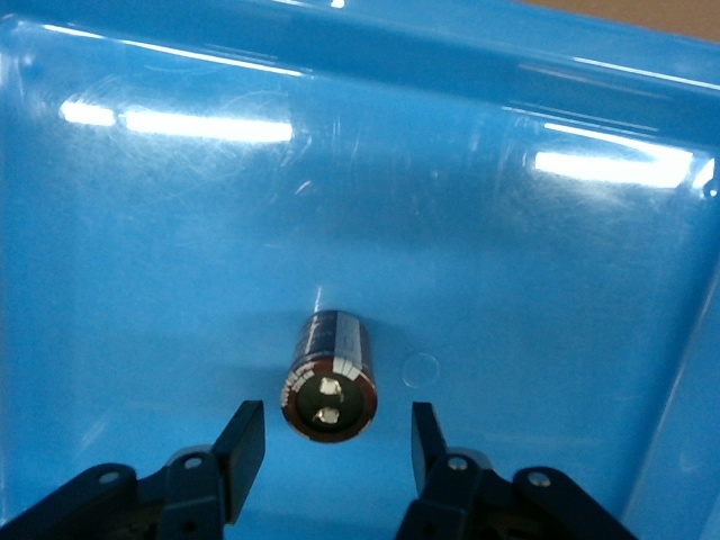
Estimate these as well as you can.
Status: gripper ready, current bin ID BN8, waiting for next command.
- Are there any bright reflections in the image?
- Yes, white glare from overhead lights.
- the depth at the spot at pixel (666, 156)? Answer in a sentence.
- The camera is separated from the spot at pixel (666, 156) by 16.8 centimetres.
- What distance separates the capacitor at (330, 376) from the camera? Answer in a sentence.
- Measured from the camera, the capacitor at (330, 376) is 13.1 centimetres away.
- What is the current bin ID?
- BN8
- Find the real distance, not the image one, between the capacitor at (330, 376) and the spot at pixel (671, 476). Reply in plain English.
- Straight-line distance, the capacitor at (330, 376) to the spot at pixel (671, 476): 17.1 centimetres.
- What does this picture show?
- A dark cylindrical capacitor with two metal terminals lies in a shiny blue plastic bin, with two black gripper fingers at the bottom edge of the view.
